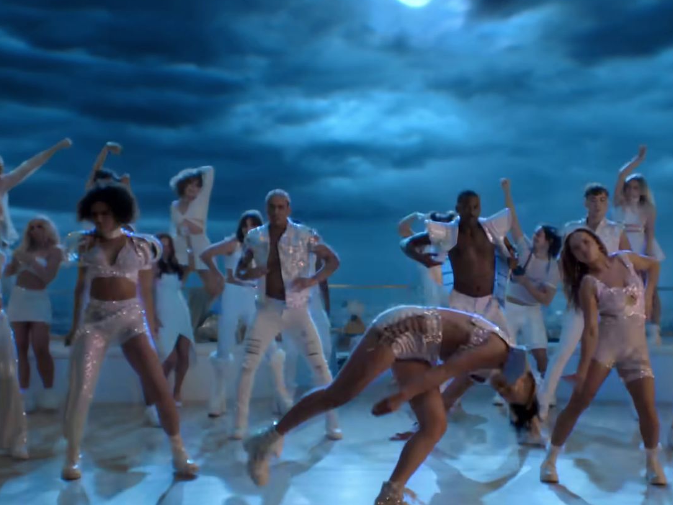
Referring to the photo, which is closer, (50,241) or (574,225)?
(574,225)

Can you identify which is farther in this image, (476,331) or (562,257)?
(562,257)

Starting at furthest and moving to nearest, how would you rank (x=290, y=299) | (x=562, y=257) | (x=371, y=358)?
(x=290, y=299)
(x=562, y=257)
(x=371, y=358)

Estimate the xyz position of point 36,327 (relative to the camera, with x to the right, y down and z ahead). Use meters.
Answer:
(-2.36, 0.59, 6.86)

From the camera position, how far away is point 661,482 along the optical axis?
4.50 m

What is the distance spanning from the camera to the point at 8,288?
7.05m

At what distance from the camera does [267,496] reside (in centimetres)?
437

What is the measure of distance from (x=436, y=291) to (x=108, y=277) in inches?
141

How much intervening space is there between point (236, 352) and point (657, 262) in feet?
11.3

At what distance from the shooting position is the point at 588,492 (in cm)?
439

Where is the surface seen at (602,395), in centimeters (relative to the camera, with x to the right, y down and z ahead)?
(242, 130, 771)

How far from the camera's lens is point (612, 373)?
7.79 m

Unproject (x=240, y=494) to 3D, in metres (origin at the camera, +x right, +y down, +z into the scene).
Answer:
(-0.49, 1.23, 4.40)

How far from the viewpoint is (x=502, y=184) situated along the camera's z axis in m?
7.29

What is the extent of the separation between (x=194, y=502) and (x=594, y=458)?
2496mm

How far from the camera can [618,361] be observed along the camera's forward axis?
4.54 metres

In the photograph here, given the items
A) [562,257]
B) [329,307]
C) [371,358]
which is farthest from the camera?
[329,307]

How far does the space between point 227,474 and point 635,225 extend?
446 cm

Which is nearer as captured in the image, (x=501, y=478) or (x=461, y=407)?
(x=501, y=478)

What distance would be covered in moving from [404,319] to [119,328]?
1793 mm

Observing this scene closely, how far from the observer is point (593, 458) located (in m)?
5.24

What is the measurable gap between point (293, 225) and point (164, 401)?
161 centimetres

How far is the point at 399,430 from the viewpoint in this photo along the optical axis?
20.6ft
